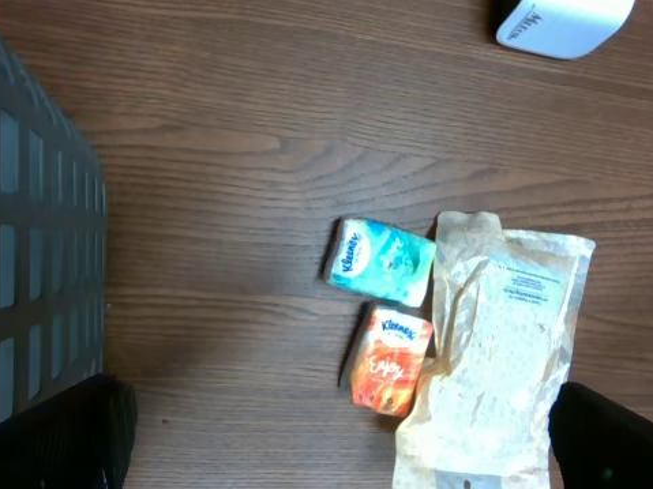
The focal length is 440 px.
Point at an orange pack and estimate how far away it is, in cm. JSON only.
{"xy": [383, 365], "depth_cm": 33.2}
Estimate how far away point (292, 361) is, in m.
0.344
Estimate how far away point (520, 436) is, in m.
0.353
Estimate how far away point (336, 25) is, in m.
0.350
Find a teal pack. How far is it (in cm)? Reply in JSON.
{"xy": [381, 263], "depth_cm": 32.8}
